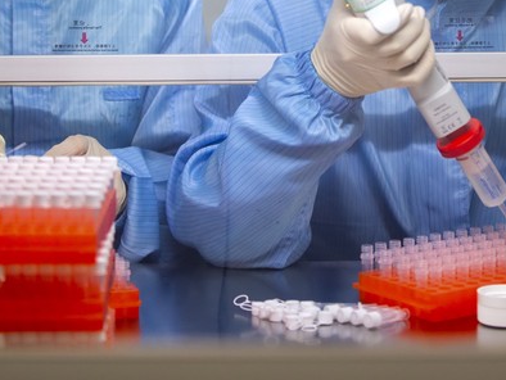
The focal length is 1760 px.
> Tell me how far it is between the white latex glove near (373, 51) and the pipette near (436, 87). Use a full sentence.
The distance of the white latex glove near (373, 51) from the pipette near (436, 87) is about 7cm.
